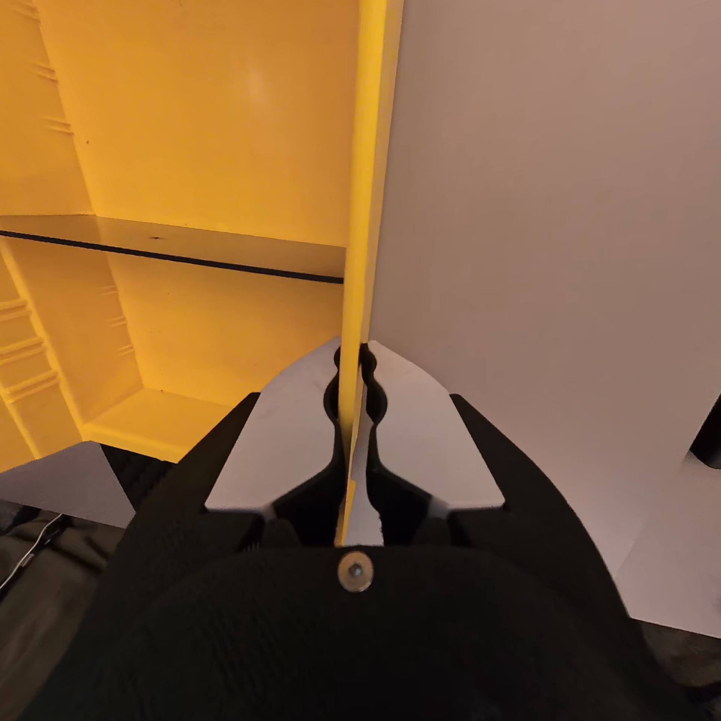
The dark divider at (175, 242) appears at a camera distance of 15.9 cm.
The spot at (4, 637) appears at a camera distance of 36.1 cm.
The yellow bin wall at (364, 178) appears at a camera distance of 7.9 cm.
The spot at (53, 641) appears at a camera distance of 35.7 cm.
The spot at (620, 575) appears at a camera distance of 24.5 cm.
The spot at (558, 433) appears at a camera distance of 19.0 cm.
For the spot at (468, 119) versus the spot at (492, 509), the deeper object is the spot at (468, 119).
